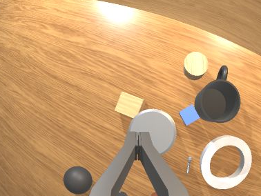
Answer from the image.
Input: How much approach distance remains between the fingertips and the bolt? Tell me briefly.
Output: It's 11.5 cm.
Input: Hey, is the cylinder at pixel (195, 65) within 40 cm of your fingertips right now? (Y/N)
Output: Y
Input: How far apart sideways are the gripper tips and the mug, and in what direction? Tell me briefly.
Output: 17.6 cm right, roughly.
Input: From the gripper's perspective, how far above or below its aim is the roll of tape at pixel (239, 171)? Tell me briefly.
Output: That's 17.5 cm down, gripper frame.
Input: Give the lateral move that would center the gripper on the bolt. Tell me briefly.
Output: Should be 11.7 cm right.
